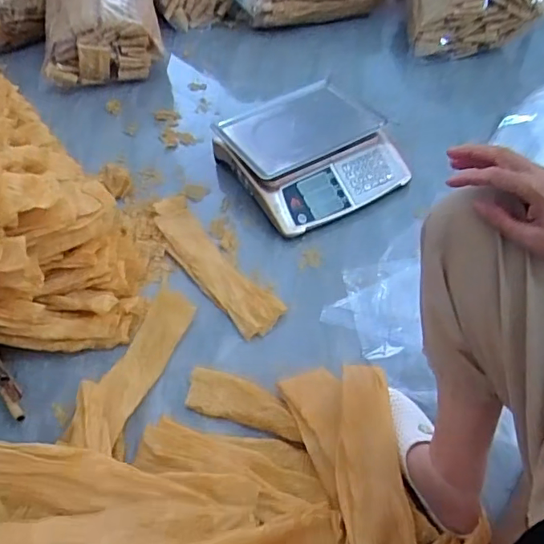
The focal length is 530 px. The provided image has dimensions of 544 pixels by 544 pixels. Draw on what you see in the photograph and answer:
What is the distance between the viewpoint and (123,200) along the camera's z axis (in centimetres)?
116.3

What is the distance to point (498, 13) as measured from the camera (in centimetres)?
137.8

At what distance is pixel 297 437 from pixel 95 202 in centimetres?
54.5

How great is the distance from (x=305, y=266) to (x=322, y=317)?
0.11 metres

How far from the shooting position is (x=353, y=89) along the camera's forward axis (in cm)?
130.8

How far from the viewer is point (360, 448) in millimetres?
722

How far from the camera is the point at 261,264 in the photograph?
102.6cm

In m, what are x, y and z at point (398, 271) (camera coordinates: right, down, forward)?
(0.235, 0.000, 0.996)

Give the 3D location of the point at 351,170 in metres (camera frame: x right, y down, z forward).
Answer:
(0.165, -0.212, 1.121)

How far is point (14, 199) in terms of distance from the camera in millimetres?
787

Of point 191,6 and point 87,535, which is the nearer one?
point 87,535

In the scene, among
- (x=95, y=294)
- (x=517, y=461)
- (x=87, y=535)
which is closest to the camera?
(x=87, y=535)

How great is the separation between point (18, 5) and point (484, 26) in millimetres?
1338

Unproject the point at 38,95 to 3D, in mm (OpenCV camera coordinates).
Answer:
(-651, -490, 1455)

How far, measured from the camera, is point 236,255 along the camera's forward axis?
41.50 inches

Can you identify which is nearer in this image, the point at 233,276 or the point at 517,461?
the point at 517,461

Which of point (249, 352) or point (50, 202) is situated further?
point (249, 352)

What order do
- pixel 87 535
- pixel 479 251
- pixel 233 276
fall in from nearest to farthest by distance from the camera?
pixel 479 251, pixel 87 535, pixel 233 276

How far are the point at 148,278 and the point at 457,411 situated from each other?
0.63 meters

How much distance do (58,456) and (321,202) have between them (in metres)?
0.68

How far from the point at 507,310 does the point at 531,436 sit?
12.1 cm

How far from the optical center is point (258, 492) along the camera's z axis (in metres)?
0.72

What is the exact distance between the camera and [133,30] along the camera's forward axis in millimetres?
1390
